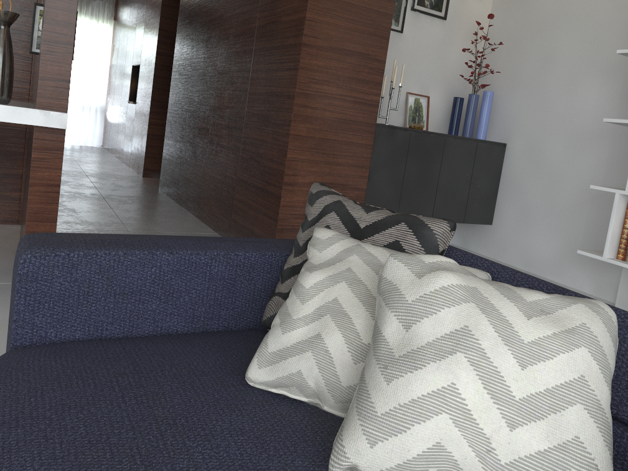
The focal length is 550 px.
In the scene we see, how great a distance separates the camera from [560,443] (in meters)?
0.80

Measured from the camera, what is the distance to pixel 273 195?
3108 millimetres

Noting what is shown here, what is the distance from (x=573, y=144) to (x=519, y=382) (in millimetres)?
2955

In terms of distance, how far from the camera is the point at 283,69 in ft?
10.0

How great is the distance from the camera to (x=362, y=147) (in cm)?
319

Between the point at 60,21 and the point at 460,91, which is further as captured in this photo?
the point at 460,91

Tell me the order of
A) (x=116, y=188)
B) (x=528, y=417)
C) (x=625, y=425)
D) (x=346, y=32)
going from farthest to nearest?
(x=116, y=188), (x=346, y=32), (x=625, y=425), (x=528, y=417)

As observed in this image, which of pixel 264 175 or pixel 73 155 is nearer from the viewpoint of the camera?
pixel 264 175

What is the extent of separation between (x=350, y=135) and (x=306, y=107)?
330 mm

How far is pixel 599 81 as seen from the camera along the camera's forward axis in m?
3.22

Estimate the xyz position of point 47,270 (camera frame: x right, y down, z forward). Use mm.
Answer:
(-575, 74, 1198)

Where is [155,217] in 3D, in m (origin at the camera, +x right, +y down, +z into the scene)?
(-1.19, -0.14, 4.14)

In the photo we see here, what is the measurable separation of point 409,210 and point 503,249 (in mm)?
815

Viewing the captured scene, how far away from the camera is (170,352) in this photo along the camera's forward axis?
3.97ft

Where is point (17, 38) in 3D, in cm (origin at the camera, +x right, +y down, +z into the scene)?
(-171, -113, 309)

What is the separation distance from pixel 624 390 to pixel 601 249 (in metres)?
2.59

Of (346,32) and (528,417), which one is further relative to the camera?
(346,32)

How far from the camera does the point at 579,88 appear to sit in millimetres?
3326

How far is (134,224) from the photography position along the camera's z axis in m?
3.79

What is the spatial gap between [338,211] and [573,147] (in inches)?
101

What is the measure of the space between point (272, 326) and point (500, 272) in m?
0.49

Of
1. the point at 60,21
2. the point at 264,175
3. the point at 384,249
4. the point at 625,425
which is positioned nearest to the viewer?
the point at 625,425

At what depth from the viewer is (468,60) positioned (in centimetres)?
396
